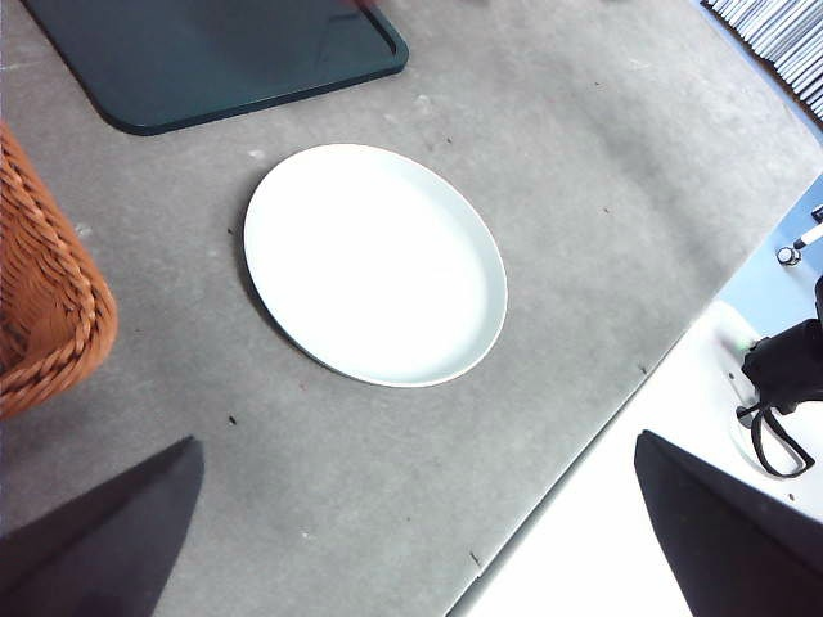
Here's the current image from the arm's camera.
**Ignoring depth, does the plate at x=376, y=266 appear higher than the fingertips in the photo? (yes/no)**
Yes.

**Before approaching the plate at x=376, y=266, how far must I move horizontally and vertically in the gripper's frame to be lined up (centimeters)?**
3.2 cm to the left, then 4.3 cm down.

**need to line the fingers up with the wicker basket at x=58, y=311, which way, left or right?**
Left.

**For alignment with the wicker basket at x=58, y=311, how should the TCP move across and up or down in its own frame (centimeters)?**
16.2 cm to the left, then 2.1 cm down.

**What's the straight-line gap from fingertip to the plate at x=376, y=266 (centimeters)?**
28.8 cm.

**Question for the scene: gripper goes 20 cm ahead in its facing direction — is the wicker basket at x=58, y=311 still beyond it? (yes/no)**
No.

